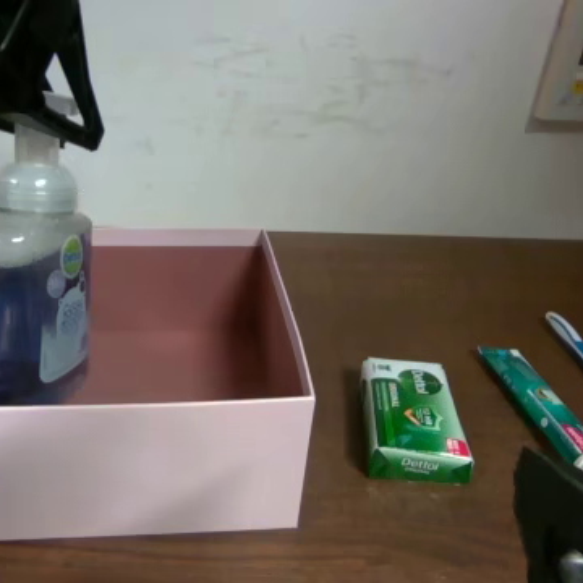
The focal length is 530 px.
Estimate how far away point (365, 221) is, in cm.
62.6
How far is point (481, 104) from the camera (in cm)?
55.6
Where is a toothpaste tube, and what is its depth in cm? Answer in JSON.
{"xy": [572, 439], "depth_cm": 31.4}
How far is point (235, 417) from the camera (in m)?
0.231
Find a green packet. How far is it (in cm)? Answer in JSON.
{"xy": [418, 438], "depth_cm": 30.2}
